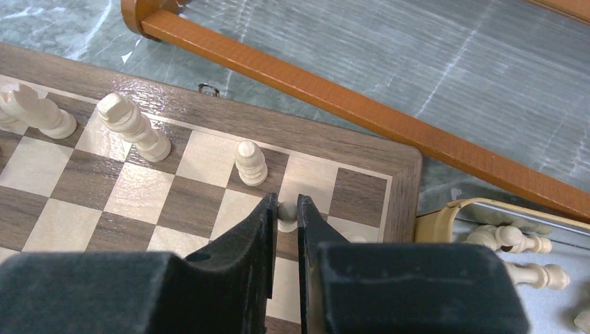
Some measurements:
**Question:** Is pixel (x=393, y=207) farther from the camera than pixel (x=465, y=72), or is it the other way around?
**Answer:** Pixel (x=465, y=72)

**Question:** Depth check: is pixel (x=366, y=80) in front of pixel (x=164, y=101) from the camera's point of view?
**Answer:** No

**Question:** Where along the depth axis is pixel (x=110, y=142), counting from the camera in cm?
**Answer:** About 18 centimetres

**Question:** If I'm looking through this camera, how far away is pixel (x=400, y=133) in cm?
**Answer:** About 20 centimetres

